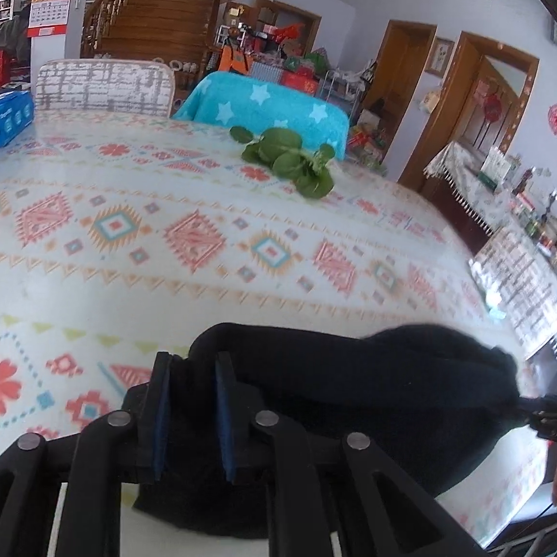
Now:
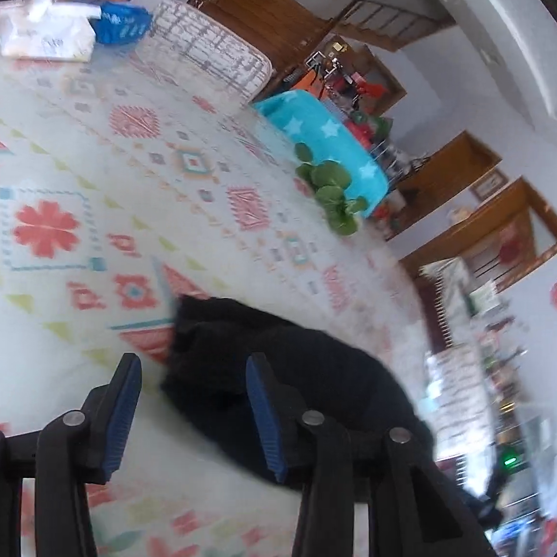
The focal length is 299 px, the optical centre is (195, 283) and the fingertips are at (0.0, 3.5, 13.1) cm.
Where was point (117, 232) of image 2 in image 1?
[54, 355]
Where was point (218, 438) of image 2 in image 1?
[232, 532]
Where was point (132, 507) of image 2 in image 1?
out of view
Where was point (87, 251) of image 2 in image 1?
[33, 391]
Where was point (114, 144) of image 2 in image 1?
[27, 257]
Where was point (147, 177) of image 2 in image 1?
[69, 275]
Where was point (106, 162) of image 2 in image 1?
[24, 283]
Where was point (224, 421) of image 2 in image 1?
[229, 507]
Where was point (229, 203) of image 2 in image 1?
[169, 248]
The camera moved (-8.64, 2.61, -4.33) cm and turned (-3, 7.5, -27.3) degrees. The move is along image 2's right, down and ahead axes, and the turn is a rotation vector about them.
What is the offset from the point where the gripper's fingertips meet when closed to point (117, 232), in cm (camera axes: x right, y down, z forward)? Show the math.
In image 1: (54, 355)
Lens distortion: too large to triangulate
Depth ≈ 24.3 cm
Right of the camera ≈ -6.6 cm
Down from the camera ≈ -4.3 cm
Offset = (right, down, depth) − fingertips = (-6.6, -4.3, 24.3) − (0.0, 3.5, 13.1) = (-6.6, -7.8, 11.2) cm
Would the fingertips close on that exact spot? no
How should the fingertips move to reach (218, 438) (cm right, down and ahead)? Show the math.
In image 1: (232, 532)
Lens distortion: too large to triangulate
Depth ≈ 19.6 cm
Right of the camera ≈ 1.7 cm
Down from the camera ≈ 11.3 cm
Offset = (right, down, depth) − fingertips = (1.7, 11.3, 19.6) − (0.0, 3.5, 13.1) = (1.7, 7.8, 6.5) cm
Would the fingertips close on that exact spot? no
